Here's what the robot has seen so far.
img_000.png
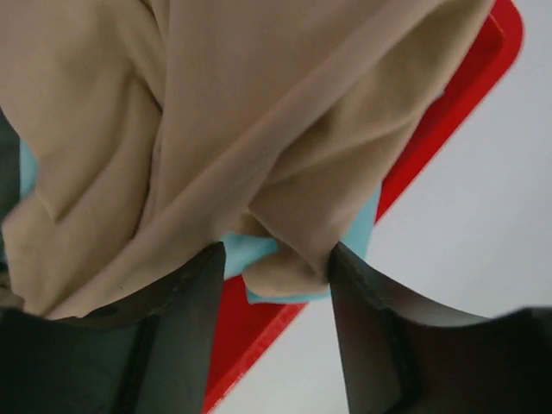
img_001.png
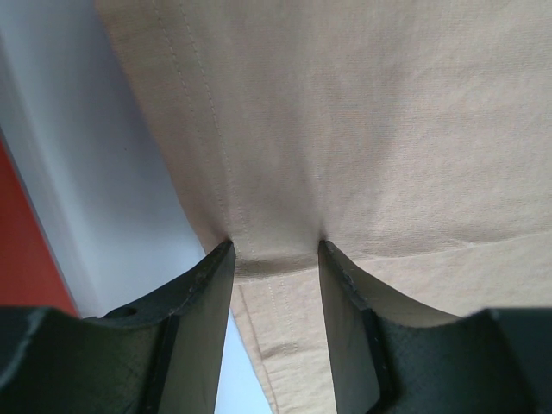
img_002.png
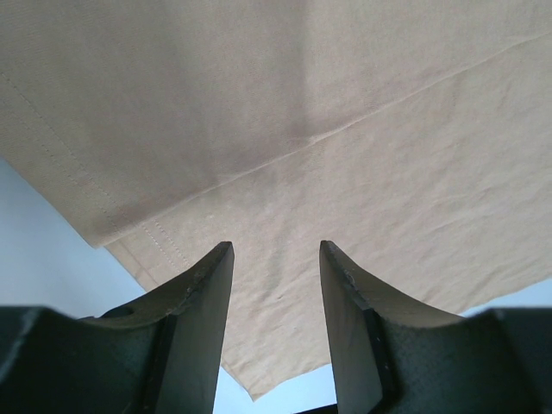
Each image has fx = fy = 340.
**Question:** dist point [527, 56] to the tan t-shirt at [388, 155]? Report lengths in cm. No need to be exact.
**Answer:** 8 cm

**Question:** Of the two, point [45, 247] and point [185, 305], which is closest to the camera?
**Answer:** point [185, 305]

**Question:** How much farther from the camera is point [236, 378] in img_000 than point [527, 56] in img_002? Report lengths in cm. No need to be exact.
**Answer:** 8 cm

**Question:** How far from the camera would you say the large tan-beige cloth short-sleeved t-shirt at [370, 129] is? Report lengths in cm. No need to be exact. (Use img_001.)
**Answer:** 12 cm

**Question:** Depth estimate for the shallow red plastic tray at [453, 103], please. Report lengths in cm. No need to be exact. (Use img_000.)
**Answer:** 19 cm

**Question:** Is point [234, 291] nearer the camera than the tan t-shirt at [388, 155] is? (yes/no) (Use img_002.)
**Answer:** no

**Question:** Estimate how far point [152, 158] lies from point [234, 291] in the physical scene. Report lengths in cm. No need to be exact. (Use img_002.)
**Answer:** 10 cm

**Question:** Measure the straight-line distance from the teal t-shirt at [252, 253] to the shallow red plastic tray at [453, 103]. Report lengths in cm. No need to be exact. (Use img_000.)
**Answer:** 14 cm

